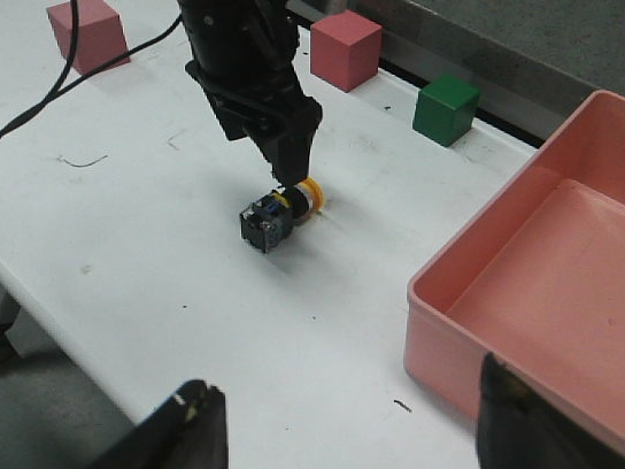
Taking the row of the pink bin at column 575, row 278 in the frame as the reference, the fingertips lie below it.
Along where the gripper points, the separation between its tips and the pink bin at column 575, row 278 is 14.6 in.
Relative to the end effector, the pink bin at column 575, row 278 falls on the right.
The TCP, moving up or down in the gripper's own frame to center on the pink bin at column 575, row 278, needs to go 4.7 in down.
